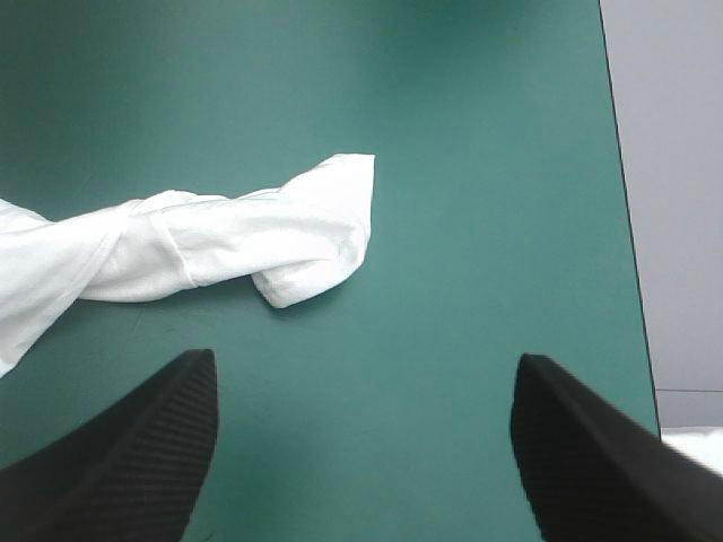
> the depth at the spot at pixel (470, 207)? Reply in plain English.
The camera is 17.2 inches from the spot at pixel (470, 207).
> distance from camera to the spot at pixel (460, 376)? Reply in plain English.
About 15.4 inches from the camera.
> Give the depth of the spot at pixel (496, 44) relative to the camera. Reply in plain English.
The spot at pixel (496, 44) sits about 19.4 inches away.
> Please estimate how far the spot at pixel (282, 367) lies from the spot at pixel (155, 150). Reply in plain English.
I'd say 7.1 inches.
> How much depth separates the spot at pixel (112, 223) from the spot at pixel (155, 150)? Reply in plain English.
It's 2.1 inches deeper.
> Camera-to-spot at pixel (580, 43) range? Reply in plain English.
Roughly 20.1 inches.
> I want to know how far the spot at pixel (282, 367) is from the camera. Reply in plain English.
Depth: 14.7 inches.
> how far is it the spot at pixel (470, 207) to the spot at pixel (496, 44)
Reply in plain English.
Around 6.3 inches, point to point.
